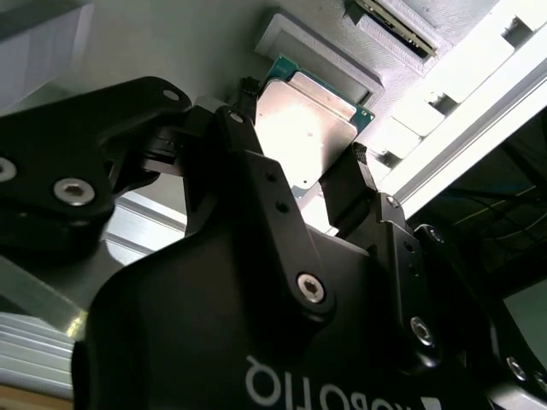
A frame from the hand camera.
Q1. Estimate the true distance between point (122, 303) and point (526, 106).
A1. 7.9 inches or so.

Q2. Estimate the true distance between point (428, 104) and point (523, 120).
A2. 2.0 inches or so.

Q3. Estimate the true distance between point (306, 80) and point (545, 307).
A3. 48.6 inches or so.

